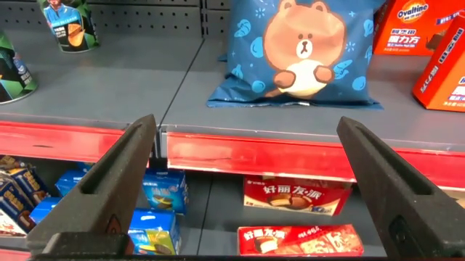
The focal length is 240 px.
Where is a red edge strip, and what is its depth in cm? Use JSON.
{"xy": [252, 156], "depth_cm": 26.0}
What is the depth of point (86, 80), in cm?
34.9
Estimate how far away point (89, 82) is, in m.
0.345
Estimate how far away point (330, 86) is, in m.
0.267
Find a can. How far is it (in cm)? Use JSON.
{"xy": [67, 13], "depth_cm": 39.1}
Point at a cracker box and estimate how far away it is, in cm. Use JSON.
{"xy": [307, 196], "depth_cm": 62.5}
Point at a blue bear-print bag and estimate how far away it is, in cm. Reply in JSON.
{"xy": [299, 54], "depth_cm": 25.1}
